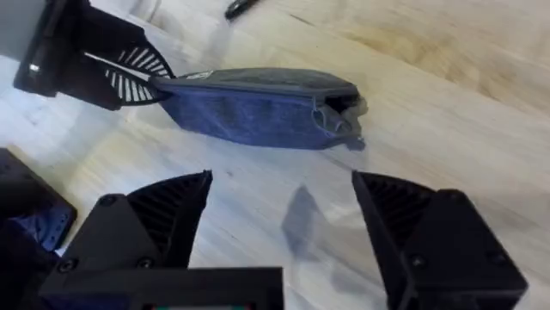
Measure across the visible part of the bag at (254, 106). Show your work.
Physical span ≈ 22.5 cm
Endpoints: (161, 101), (361, 112)
Span in the image = √((361 − 161)² + (112 − 101)²) = 200 px
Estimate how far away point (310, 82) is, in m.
0.301
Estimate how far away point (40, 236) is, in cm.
46.0
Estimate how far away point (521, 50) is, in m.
0.316
